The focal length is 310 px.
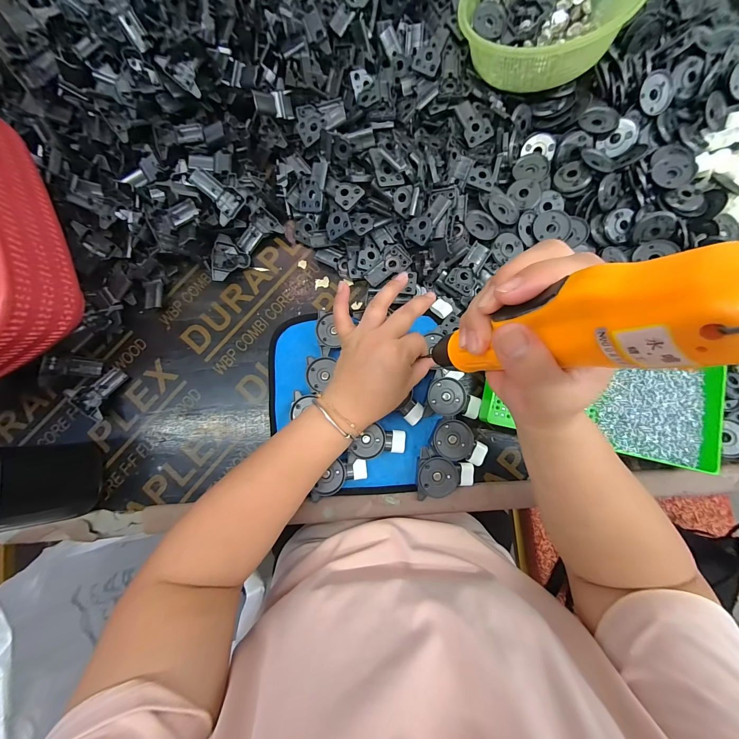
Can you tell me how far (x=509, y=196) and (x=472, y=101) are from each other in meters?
0.137

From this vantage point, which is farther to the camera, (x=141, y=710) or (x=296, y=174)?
(x=296, y=174)

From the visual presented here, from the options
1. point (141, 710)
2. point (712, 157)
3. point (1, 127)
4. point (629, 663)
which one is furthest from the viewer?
point (712, 157)

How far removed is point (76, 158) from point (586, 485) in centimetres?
66.0

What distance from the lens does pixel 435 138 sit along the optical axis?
0.396 metres

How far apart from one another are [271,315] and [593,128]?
0.455 m

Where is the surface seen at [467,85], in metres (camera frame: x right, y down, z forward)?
(0.128, -0.372, 0.408)

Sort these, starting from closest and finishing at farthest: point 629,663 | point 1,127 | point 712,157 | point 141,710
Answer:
point 141,710
point 629,663
point 1,127
point 712,157

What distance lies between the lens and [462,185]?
379 mm

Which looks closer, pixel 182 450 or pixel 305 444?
pixel 305 444

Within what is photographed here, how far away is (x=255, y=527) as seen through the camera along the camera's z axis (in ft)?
0.836

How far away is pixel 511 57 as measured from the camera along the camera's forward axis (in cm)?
37.4

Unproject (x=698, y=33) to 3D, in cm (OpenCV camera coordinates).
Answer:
(39.0, -39.8, 36.9)

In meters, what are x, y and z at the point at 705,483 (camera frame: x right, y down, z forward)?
(0.370, 0.126, 0.343)

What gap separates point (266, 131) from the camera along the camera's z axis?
0.407 meters

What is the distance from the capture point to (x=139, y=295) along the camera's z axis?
0.386 meters

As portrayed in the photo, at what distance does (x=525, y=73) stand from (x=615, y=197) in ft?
0.611

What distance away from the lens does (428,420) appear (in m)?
0.370

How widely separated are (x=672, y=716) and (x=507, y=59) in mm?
603

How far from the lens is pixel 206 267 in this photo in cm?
39.3

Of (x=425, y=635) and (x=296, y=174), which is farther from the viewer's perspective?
(x=296, y=174)

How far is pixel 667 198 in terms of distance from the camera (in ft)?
1.222

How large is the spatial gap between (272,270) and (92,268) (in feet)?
0.745
